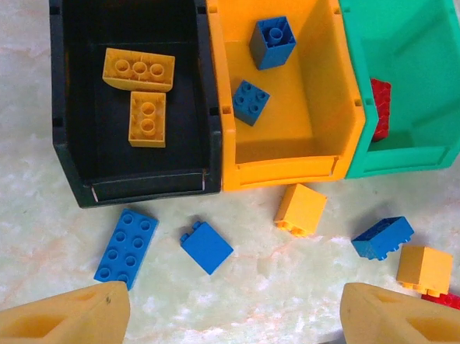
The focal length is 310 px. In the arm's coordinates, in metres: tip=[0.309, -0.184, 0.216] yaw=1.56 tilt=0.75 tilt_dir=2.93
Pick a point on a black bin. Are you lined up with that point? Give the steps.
Black bin: at (145, 188)
Spot straight below the gripper: (198, 260)
Error right in the image ~ -0.048 m
Error up in the image ~ 0.060 m
Image right, in the arm's axes = (cos(yaw), sin(yaw)) = (cos(1.56), sin(1.56)) = (0.011, 1.000)
Image up, in the arm's axes = (-sin(yaw), cos(yaw)) = (-1.000, 0.011)
Move = error right * image right + error up * image up = -0.048 * (0.011, 1.000) + 0.060 * (-1.000, 0.011) = (-0.061, -0.047) m
New position = tip + move = (0.309, -0.184) + (-0.061, -0.047) = (0.248, -0.231) m
Distance to move = sqrt((-0.061)**2 + (-0.047)**2) = 0.077 m
Lined up (within 0.02 m)? 0.077 >= 0.02, so no
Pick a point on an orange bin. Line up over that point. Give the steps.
Orange bin: at (286, 172)
Spot straight below the gripper: (198, 260)
Error right in the image ~ 0.074 m
Error up in the image ~ 0.079 m
Image right, in the arm's axes = (cos(yaw), sin(yaw)) = (cos(1.56), sin(1.56)) = (0.011, 1.000)
Image up, in the arm's axes = (-sin(yaw), cos(yaw)) = (-1.000, 0.011)
Move = error right * image right + error up * image up = 0.074 * (0.011, 1.000) + 0.079 * (-1.000, 0.011) = (-0.078, 0.075) m
New position = tip + move = (0.309, -0.184) + (-0.078, 0.075) = (0.231, -0.109) m
Distance to move = sqrt((-0.078)**2 + 0.075**2) = 0.108 m
Already lined up (within 0.02 m)? 0.108 >= 0.02, so no
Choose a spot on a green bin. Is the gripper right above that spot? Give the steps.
Green bin: at (402, 158)
Spot straight below the gripper: (198, 260)
Error right in the image ~ 0.193 m
Error up in the image ~ 0.099 m
Image right, in the arm's axes = (cos(yaw), sin(yaw)) = (cos(1.56), sin(1.56)) = (0.011, 1.000)
Image up, in the arm's axes = (-sin(yaw), cos(yaw)) = (-1.000, 0.011)
Move = error right * image right + error up * image up = 0.193 * (0.011, 1.000) + 0.099 * (-1.000, 0.011) = (-0.097, 0.194) m
New position = tip + move = (0.309, -0.184) + (-0.097, 0.194) = (0.212, 0.010) m
Distance to move = sqrt((-0.097)**2 + 0.194**2) = 0.217 m
Lined up (within 0.02 m)? 0.217 >= 0.02, so no
